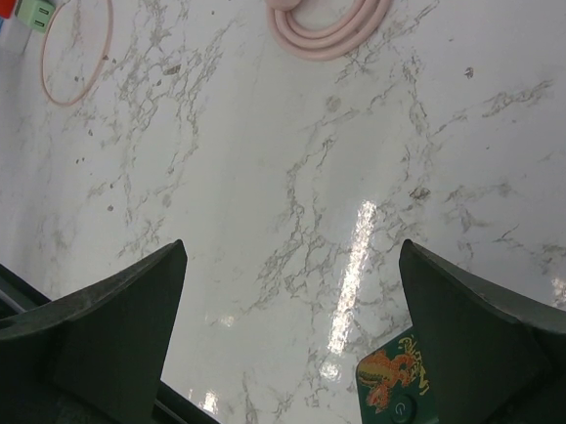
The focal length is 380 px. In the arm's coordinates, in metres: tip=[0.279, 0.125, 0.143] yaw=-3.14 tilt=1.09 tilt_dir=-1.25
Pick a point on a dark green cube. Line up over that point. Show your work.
Dark green cube: pixel (401, 394)
Spot straight below the gripper: (391, 252)
Gap right in the picture ≈ 0.021 m
Gap up in the picture ≈ -0.071 m
Picture right, in the arm's axes = (cos(yaw), sin(yaw)) = (cos(-3.14), sin(-3.14)) = (-1.000, -0.002)
Picture up, in the arm's axes = (-sin(yaw), cos(yaw)) = (0.002, -1.000)
Move = gap right × picture right + gap up × picture up = 0.021 × (-1.000, -0.002) + (-0.071) × (0.002, -1.000) = (-0.021, 0.071) m
New position = tip + move = (0.279, 0.125) + (-0.021, 0.071) = (0.258, 0.196) m
Distance to move = √((-0.021)² + 0.071²) = 0.074 m
Lined up before the move (within 0.02 m)? 0.074 ≥ 0.02, so no
